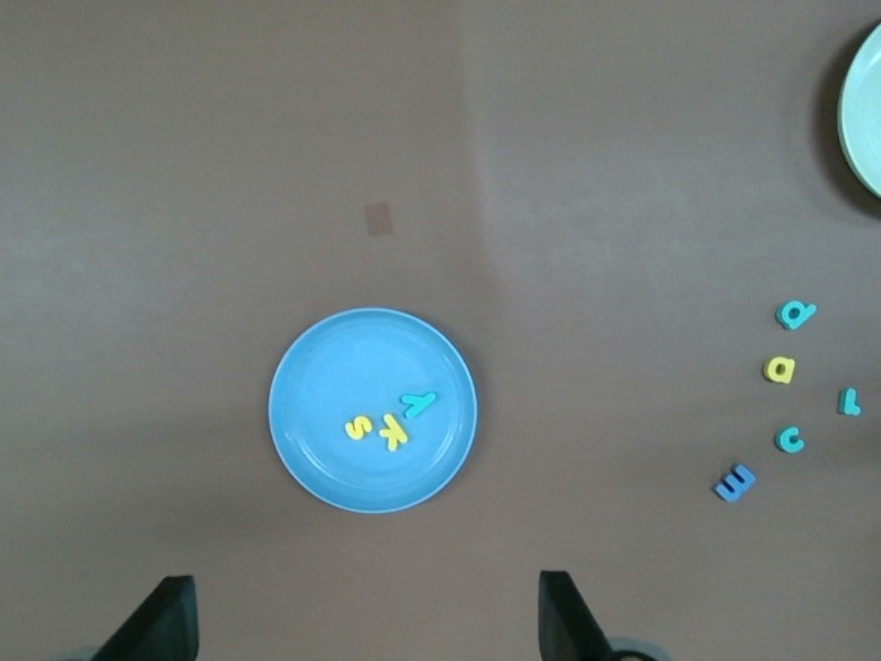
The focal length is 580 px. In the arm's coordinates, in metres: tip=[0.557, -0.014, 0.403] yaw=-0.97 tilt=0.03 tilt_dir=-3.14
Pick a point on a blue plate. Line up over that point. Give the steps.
Blue plate: pixel (374, 407)
Where the gripper would land: (402, 384)
Offset right in the picture ≈ -0.028 m
Offset up in the picture ≈ -0.023 m
Picture right, in the arm's axes = (cos(yaw), sin(yaw)) = (cos(-0.97), sin(-0.97)) = (0.565, -0.825)
Picture up, in the arm's axes = (-sin(yaw), cos(yaw)) = (0.825, 0.565)
Move = offset right × picture right + offset up × picture up = -0.028 × (0.565, -0.825) + (-0.023) × (0.825, 0.565) = (-0.035, 0.010) m
New position = tip + move = (0.557, -0.014) + (-0.035, 0.010) = (0.522, -0.004) m
Distance to move = √((-0.035)² + 0.010²) = 0.036 m
Lined up already (within 0.02 m)? 0.036 ≥ 0.02, so no
